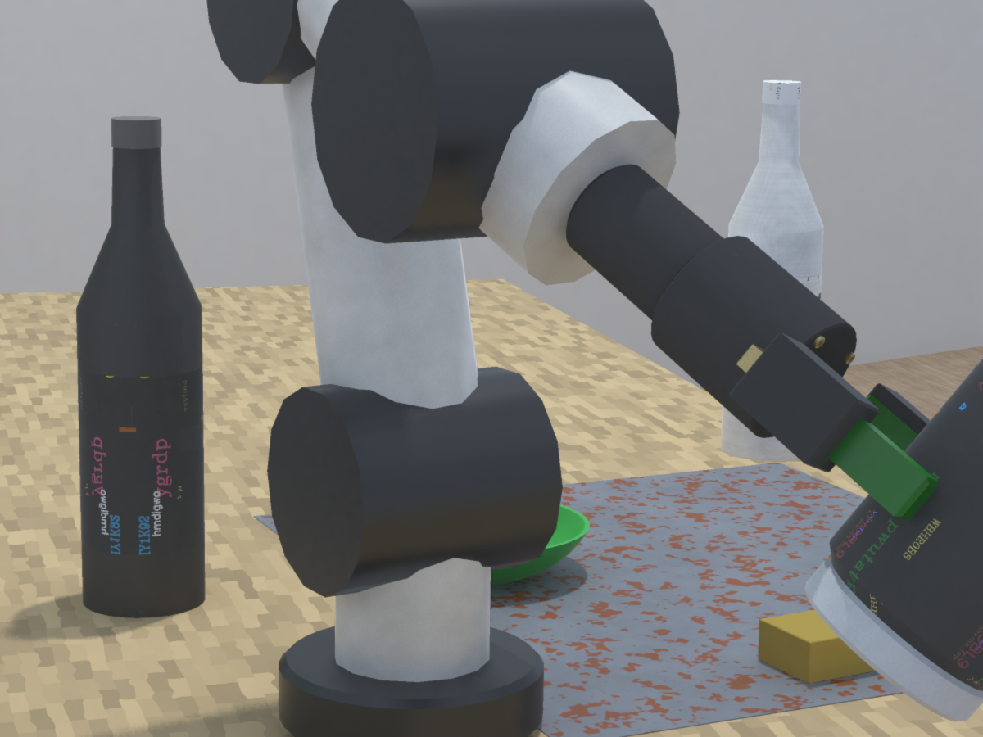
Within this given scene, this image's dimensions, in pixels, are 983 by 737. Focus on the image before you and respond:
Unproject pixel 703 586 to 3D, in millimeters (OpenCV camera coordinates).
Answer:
(137, 141, 1416)

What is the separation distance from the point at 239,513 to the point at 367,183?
0.714 meters

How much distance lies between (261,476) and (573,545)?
366 mm

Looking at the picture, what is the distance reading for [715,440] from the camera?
1.830 meters

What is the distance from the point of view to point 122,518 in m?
1.324

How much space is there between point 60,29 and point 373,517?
3.527 m

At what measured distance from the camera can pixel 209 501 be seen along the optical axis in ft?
5.287

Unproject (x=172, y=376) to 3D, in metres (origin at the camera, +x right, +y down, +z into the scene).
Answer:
(-0.192, 0.005, 1.315)

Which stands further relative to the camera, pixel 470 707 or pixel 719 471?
pixel 719 471

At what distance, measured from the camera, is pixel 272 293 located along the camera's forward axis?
2541mm

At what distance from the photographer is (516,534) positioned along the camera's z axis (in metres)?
1.126

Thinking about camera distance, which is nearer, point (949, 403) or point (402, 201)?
point (949, 403)

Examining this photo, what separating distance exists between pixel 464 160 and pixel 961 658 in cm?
27.2

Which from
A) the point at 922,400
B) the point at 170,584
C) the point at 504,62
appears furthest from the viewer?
the point at 922,400

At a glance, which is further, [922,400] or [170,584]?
[922,400]

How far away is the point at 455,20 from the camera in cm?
86.6

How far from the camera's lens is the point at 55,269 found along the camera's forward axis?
4.501 m

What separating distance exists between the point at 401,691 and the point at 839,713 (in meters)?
0.249

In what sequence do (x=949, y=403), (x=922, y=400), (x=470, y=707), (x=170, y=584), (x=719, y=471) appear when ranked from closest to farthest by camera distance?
(x=949, y=403) → (x=470, y=707) → (x=170, y=584) → (x=719, y=471) → (x=922, y=400)

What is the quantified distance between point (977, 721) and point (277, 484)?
1.304 ft

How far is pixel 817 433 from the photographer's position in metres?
0.760

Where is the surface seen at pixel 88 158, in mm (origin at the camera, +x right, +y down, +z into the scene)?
(-830, -432, 4504)

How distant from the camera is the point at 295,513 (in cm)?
113.5
